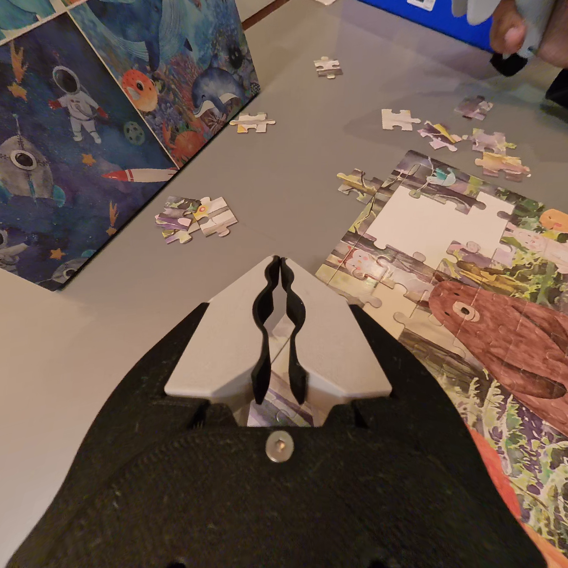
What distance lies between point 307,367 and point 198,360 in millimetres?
33

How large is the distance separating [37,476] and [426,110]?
1.485ft

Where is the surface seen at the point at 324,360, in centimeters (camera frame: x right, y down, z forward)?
(1.3, 2.4, 7.3)

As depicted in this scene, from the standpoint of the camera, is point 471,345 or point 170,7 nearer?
point 471,345

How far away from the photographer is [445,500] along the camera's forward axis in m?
0.043

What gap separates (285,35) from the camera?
13.43 inches

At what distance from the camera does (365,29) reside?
1.121 ft

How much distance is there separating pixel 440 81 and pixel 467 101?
44 millimetres

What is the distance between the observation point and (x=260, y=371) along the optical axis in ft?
0.232

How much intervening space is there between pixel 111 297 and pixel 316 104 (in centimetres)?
29.4

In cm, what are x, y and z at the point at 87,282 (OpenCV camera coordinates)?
(-15.9, -0.1, 19.3)

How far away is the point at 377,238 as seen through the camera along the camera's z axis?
0.202 metres

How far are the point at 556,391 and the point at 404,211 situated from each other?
6.32 inches

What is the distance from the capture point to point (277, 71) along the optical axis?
1.003 feet

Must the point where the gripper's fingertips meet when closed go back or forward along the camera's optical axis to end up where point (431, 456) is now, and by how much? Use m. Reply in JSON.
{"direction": "back", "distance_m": 0.101}

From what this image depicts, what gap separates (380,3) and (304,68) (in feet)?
0.636

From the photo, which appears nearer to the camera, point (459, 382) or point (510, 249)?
point (459, 382)

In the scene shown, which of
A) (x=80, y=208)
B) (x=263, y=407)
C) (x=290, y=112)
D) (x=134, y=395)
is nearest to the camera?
(x=134, y=395)

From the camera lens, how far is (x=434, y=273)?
0.616ft

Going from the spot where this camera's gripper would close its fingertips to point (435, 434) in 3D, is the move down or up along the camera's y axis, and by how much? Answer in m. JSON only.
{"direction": "down", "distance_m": 0.050}

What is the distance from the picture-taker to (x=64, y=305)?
0.185 m

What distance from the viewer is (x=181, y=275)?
19.3cm

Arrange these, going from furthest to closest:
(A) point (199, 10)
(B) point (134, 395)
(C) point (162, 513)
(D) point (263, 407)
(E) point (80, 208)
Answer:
(A) point (199, 10) → (E) point (80, 208) → (D) point (263, 407) → (B) point (134, 395) → (C) point (162, 513)

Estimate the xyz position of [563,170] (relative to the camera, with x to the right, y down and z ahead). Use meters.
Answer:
(0.266, -0.108, 0.227)

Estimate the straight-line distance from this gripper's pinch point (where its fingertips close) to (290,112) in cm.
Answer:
21.9

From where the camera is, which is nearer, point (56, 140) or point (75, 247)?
point (56, 140)

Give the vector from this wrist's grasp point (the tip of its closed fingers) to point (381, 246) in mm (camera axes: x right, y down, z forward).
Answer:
(81, -17, 47)
